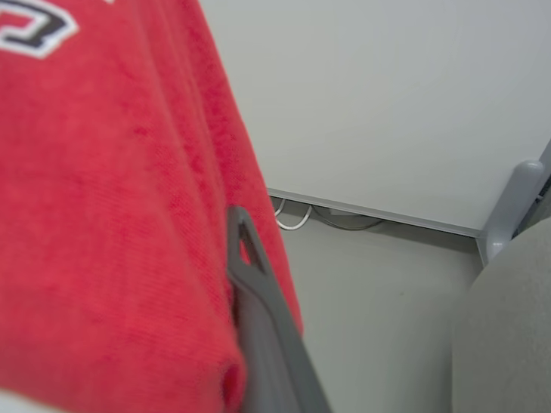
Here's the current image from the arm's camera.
1. Straight-line distance, the spot at pixel [488, 254] to the spot at pixel [425, 260]? I need it in metres.
Just about 0.112 m.
2. Tell me how far into the scene the spot at pixel [362, 389] sits, measured from the camera. I need it in metres.
0.558 m from the camera.
3. When you look at this photo, can you tell me which of the two, the spot at pixel [403, 146] or the spot at pixel [475, 394], is positioned farther away from the camera that took it?
The spot at pixel [403, 146] is further.
4. Depth-wise, the spot at pixel [315, 29] or the spot at pixel [373, 192]: which comes first?
That's the spot at pixel [315, 29].
5. How far does the spot at pixel [425, 260] lie from the point of view of this shot? I need it in metres.
Approximately 0.765 m.
6. Compute the depth of the spot at pixel [488, 254] in camera coordinates. I need it in metres.
Maybe 0.688 m.
7. Next, the distance between the spot at pixel [373, 192] and the spot at pixel [403, 146]. I need it in metres.
It's about 0.112 m.
